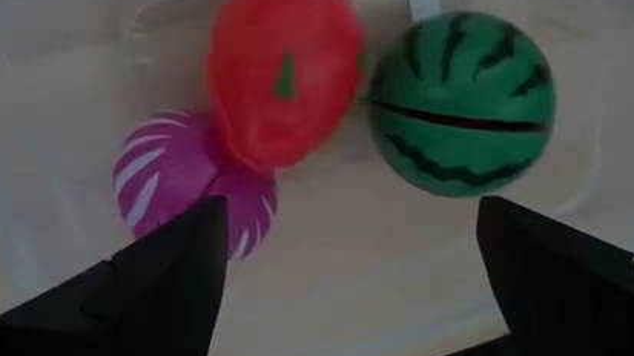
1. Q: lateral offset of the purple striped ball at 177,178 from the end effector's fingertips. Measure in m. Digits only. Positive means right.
-0.052
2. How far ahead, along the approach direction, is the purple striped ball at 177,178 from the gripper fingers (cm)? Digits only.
4.4
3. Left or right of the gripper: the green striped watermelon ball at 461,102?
right
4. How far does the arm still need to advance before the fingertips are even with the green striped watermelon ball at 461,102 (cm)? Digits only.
4.3
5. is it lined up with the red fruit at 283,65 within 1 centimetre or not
no
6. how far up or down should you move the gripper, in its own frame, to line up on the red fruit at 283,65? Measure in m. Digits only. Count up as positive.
0.027
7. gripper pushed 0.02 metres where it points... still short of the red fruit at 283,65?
yes
